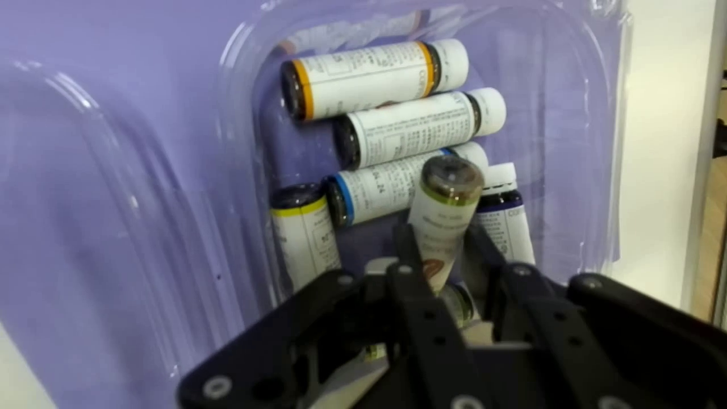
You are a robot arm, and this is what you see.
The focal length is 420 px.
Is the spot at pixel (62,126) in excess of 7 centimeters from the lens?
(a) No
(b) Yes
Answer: (b) Yes
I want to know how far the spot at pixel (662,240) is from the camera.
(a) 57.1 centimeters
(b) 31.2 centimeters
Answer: (b) 31.2 centimeters
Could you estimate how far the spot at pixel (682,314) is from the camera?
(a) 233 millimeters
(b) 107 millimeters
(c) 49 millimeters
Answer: (b) 107 millimeters
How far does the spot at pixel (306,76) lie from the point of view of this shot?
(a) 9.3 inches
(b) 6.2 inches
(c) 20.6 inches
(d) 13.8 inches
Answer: (b) 6.2 inches
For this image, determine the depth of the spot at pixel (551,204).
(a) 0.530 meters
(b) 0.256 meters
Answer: (b) 0.256 meters
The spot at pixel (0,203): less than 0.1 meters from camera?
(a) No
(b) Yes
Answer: (a) No
